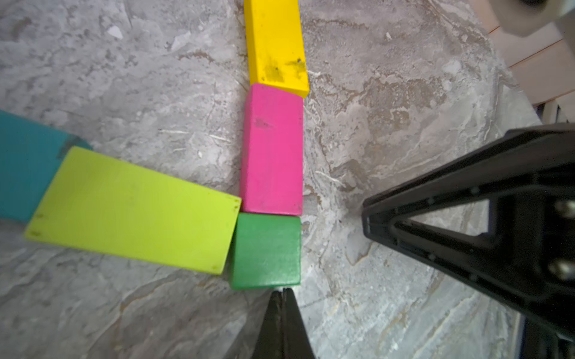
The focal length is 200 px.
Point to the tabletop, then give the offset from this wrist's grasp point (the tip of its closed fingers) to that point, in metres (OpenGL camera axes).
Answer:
[373, 93], offset (0.069, 0.114, -0.057)

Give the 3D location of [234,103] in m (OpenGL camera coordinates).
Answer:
(-0.025, 0.040, -0.107)

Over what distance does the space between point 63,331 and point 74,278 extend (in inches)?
0.62

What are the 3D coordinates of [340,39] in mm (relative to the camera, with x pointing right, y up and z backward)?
(43, 99, -148)

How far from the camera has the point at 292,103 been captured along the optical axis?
0.10 m

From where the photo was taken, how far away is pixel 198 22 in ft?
0.35

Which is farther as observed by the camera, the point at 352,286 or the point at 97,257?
the point at 352,286

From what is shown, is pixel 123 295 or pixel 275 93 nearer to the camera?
pixel 123 295

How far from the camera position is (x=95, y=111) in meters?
0.08

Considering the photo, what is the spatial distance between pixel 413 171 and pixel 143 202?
0.565 ft

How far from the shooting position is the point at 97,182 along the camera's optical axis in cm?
6.7

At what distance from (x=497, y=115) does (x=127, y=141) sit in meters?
0.35

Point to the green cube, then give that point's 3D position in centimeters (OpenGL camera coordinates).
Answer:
(266, 250), at (-0.7, -2.7, -8.5)

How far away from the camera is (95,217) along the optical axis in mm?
65

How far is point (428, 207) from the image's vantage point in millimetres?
93

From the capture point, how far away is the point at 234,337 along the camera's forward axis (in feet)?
0.29

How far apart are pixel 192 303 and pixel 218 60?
0.11 metres

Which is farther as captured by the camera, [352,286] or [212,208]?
[352,286]

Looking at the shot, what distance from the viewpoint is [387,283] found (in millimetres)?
126
